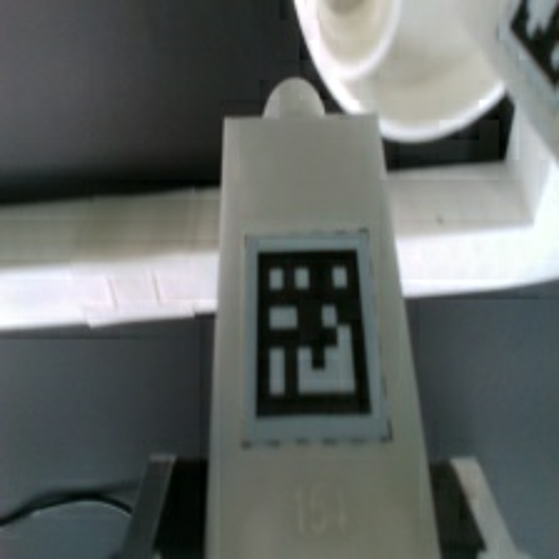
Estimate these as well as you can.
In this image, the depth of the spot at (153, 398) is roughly 25.9 centimeters.
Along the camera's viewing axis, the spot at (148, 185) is 19.6 centimeters out.
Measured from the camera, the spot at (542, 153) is 16.2 centimeters away.
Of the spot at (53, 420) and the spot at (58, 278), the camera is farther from the spot at (53, 420).
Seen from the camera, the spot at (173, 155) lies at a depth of 19.0 centimeters.
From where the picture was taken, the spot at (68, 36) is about 16.8 centimeters away.
